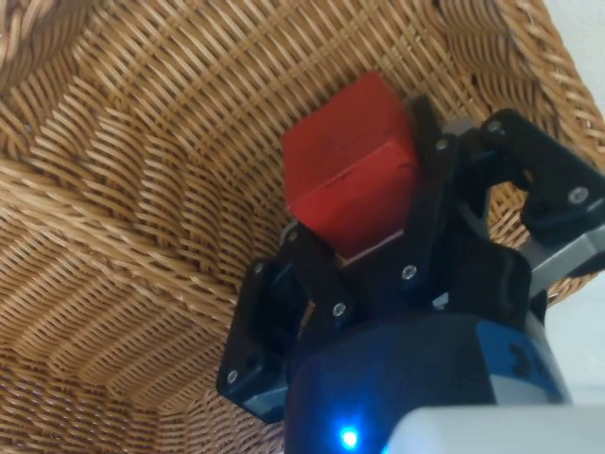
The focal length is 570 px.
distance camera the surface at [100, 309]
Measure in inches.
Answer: 14.3 in
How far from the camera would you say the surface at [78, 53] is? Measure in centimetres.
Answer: 24.2 cm
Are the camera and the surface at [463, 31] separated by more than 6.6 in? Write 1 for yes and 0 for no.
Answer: 1
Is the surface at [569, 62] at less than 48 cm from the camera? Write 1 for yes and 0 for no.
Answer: 1
